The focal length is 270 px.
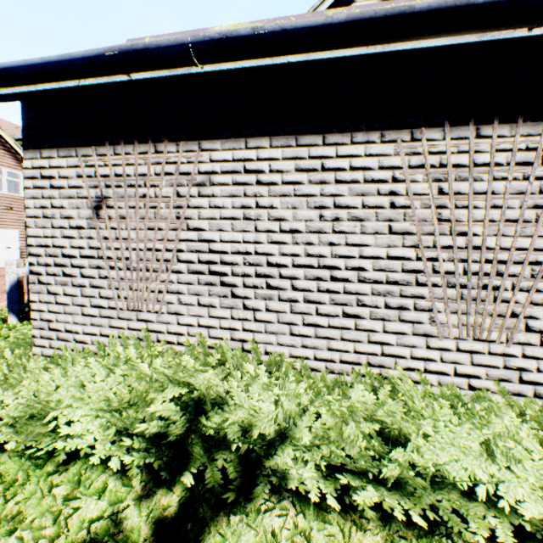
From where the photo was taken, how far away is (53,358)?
3.20 metres

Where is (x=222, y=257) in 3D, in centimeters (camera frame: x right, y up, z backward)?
(-52, 15, -288)

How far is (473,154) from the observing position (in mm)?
2328

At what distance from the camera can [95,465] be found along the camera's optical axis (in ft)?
7.86

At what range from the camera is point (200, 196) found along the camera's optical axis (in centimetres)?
287

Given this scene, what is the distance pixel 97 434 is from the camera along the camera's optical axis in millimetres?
2309

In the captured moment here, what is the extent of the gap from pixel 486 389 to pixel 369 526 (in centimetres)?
154

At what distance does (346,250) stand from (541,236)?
1580 millimetres

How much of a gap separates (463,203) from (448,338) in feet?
4.01

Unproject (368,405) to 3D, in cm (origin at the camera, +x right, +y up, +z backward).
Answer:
(80, -111, -224)

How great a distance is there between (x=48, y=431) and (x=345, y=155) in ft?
12.1

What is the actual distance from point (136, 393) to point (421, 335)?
8.52 ft

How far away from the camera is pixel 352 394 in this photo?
7.32ft

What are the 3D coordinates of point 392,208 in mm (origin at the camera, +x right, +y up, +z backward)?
(1111, 581, -2494)

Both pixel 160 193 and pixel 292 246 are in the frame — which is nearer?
pixel 292 246

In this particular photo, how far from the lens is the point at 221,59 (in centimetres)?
240

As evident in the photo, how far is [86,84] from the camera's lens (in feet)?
9.42

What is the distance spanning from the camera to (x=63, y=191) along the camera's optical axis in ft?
10.6

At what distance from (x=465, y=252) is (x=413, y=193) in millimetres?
688

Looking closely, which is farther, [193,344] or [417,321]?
[193,344]

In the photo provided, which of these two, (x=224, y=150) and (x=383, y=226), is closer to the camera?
(x=383, y=226)
